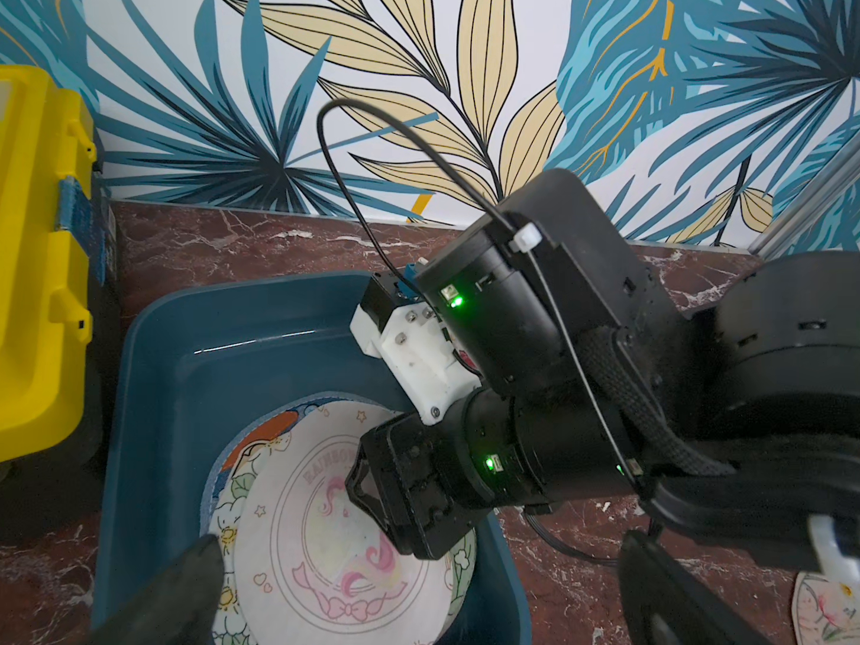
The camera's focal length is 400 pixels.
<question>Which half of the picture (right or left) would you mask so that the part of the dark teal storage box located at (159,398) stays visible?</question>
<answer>right</answer>
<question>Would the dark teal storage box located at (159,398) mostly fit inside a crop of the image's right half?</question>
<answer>no</answer>
